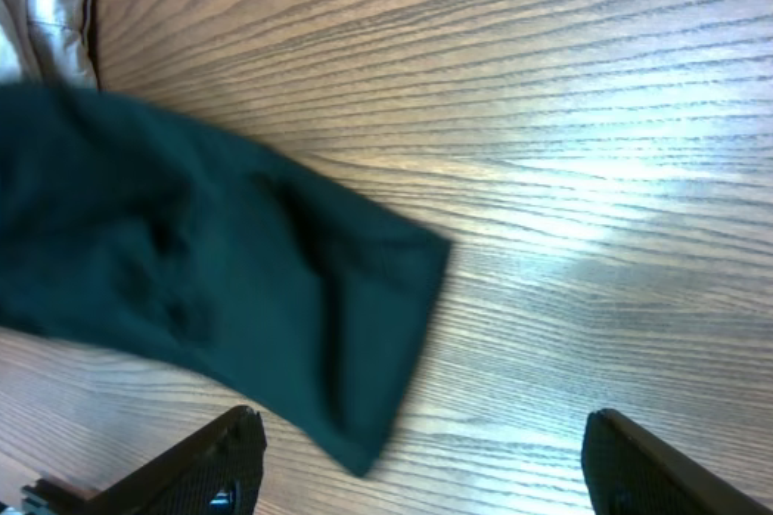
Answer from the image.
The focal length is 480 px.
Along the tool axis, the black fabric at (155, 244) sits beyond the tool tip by 276 mm.
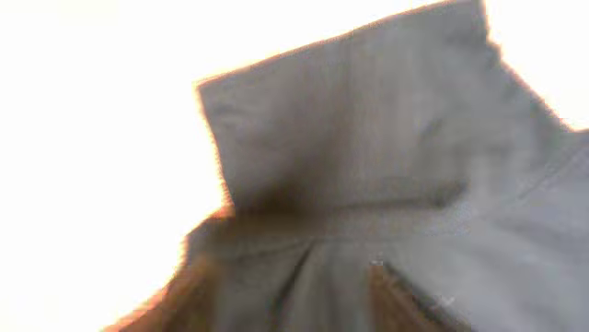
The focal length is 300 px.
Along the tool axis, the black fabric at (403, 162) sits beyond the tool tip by 69 mm.
